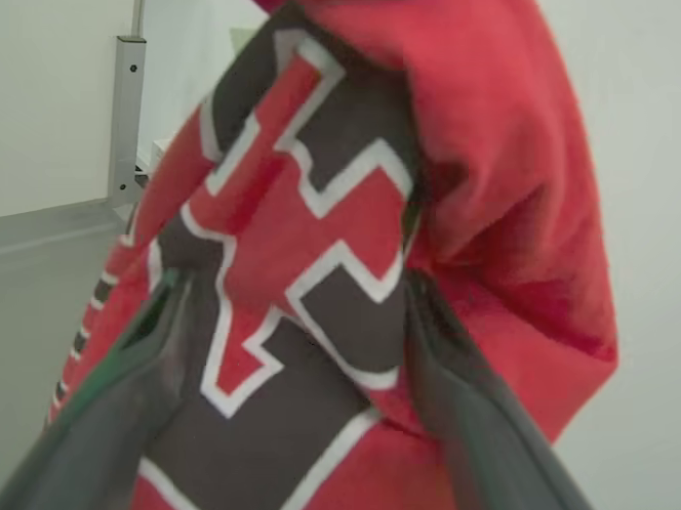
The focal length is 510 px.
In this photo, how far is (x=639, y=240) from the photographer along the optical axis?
1.444 ft

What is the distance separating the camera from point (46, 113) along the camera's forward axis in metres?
0.603

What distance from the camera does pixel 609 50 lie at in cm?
42.2

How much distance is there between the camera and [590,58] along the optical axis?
43.6cm

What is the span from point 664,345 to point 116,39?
0.695m

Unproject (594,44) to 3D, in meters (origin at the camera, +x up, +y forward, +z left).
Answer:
(0.178, 0.430, -0.213)

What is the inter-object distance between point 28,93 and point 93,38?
0.107 metres

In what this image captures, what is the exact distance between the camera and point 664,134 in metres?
0.415

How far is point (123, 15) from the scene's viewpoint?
615 mm

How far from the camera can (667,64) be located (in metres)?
0.402

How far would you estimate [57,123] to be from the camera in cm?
61.6

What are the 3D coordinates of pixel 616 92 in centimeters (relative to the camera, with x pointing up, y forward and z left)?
(13.5, 42.6, -22.9)

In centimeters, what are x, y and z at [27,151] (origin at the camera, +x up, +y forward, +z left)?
(13.4, 60.6, 40.1)

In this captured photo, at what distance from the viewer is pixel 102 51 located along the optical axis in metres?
0.614

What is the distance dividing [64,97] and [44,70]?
4.0 centimetres
